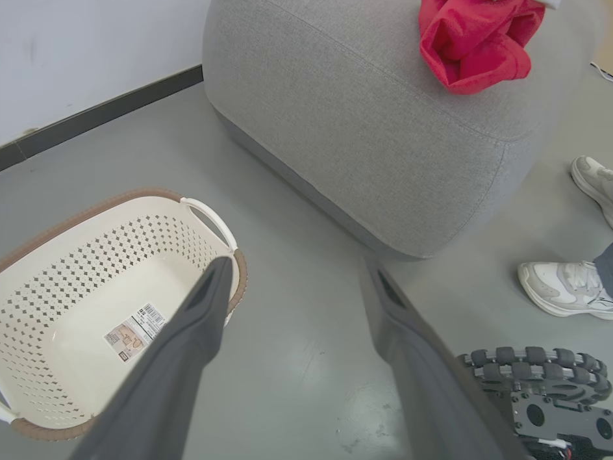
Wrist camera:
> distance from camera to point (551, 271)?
Approx. 63.2 cm
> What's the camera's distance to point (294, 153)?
Approx. 54.8 cm
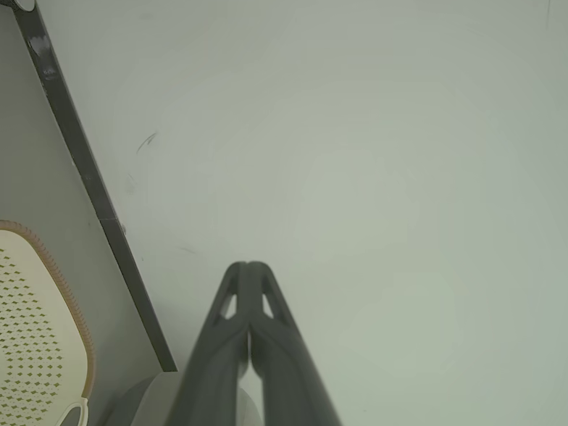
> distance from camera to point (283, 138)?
Approx. 66.9 cm
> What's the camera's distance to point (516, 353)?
Approx. 80.2 cm
